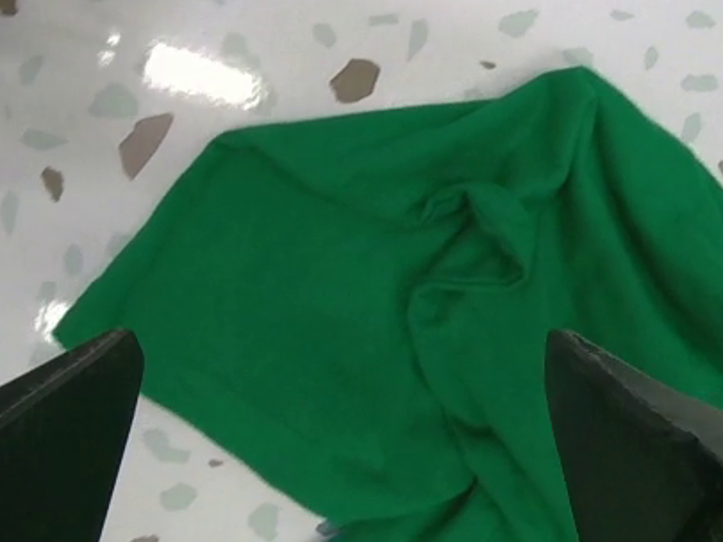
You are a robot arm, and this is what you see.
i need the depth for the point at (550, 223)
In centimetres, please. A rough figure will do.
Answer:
25
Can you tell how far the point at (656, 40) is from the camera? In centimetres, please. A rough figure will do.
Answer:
25
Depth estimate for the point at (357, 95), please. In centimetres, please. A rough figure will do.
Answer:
25
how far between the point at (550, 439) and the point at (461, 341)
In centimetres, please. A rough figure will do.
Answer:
5
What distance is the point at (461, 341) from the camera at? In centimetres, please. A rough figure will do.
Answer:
26
